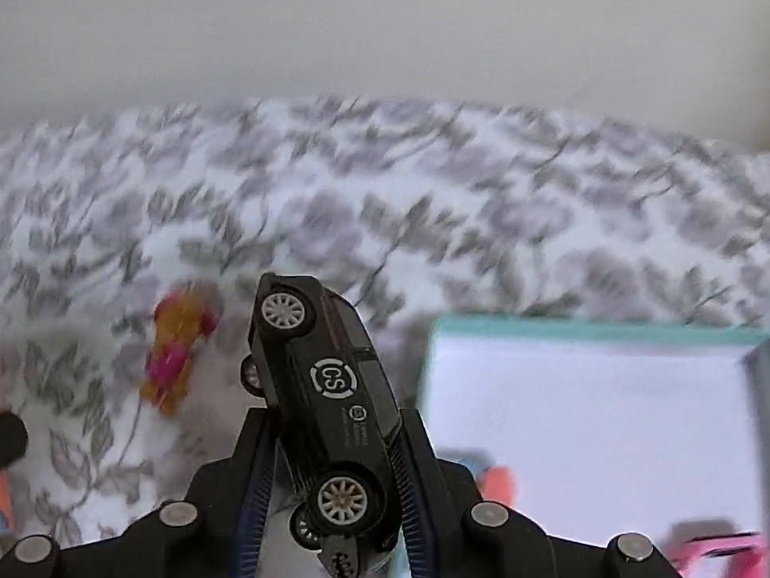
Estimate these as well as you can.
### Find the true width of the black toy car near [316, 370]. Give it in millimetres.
28 millimeters

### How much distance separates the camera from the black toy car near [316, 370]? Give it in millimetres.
109 millimeters

